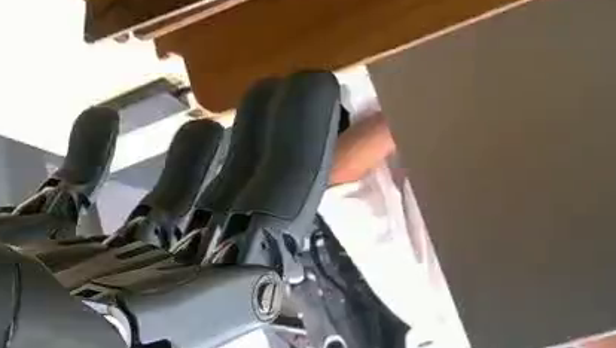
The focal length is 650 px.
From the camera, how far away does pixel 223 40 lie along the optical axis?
0.653ft

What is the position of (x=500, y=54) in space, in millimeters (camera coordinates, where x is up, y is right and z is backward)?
(72, 113, -395)

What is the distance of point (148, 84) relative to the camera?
1.659ft

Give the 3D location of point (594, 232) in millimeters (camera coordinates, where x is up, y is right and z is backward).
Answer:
(-29, 143, -350)

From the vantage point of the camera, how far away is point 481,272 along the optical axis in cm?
35.6

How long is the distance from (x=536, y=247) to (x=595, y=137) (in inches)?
2.72

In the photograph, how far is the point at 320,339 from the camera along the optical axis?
2.04 metres

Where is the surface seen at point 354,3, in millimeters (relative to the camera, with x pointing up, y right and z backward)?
(52, 14, -195)

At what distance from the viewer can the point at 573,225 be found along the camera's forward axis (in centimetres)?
35.3

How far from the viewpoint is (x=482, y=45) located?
40.0 centimetres

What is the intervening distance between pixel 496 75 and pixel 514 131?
0.123ft

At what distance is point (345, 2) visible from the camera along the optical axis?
195mm

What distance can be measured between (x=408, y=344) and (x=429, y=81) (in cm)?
174.0

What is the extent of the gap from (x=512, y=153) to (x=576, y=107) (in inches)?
1.69

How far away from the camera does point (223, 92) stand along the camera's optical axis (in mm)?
197

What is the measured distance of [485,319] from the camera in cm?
34.9

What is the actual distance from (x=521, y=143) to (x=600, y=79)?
0.185 feet
